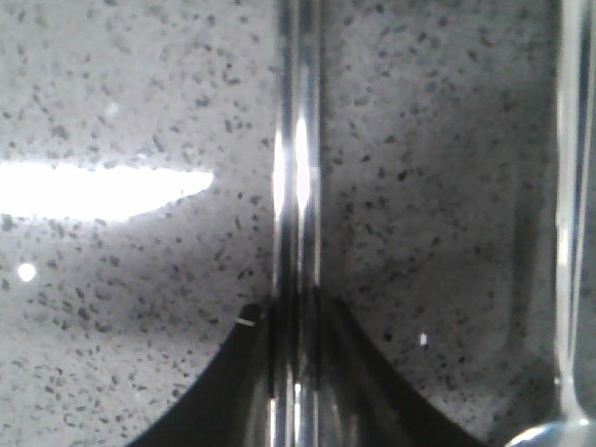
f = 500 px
Input: Tell me the distance from the viewpoint to point (x=44, y=129). Use m. No need to be exact.
Output: 0.11
Input: What's the depth to point (x=433, y=172), in m? No need to be exact.
Output: 0.12
Input: How far does point (x=92, y=225) lie from the point of view of this shot, in m? No need to be exact.
Output: 0.12
Input: What is the distance between the camera and point (x=360, y=428), in m? No need to be exact.
Output: 0.07
Input: What depth would a depth sensor at the camera report for point (x=282, y=242), in m? No need to be exact.
Output: 0.12
